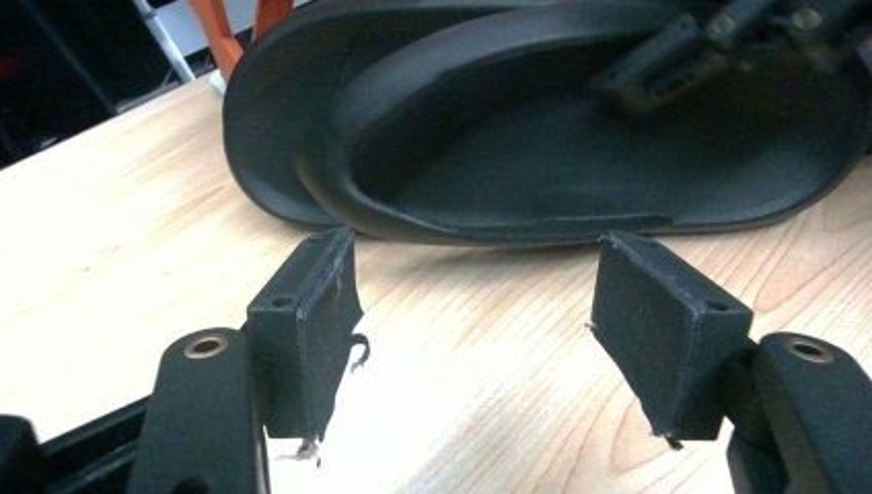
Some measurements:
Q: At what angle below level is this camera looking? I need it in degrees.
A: 47°
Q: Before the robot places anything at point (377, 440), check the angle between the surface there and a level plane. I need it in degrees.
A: 0°
